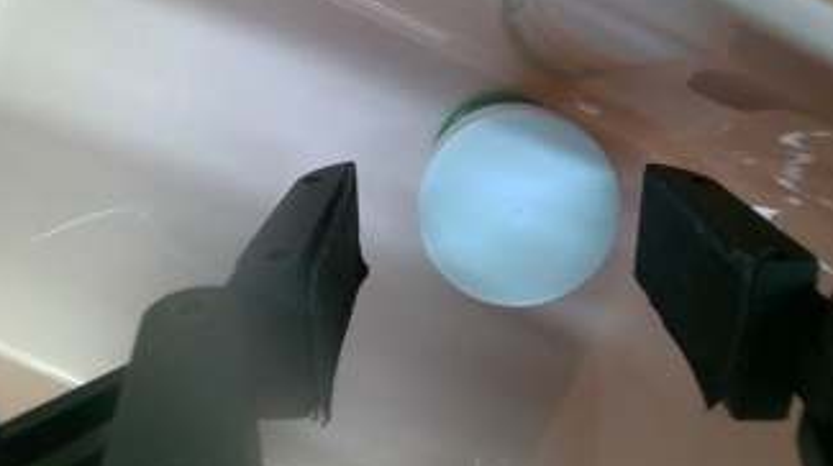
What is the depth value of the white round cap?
~11.0 centimetres
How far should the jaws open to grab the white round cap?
~4.0 centimetres
